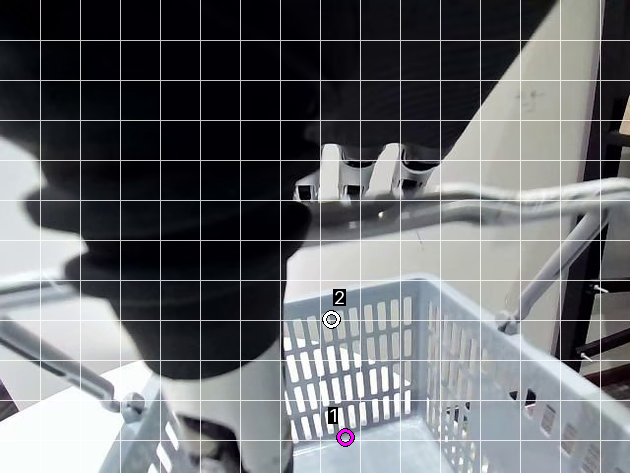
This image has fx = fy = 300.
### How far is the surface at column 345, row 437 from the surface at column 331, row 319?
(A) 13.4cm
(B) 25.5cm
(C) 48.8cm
A

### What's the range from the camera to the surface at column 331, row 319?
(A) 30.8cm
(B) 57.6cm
A

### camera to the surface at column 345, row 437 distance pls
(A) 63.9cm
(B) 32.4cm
B

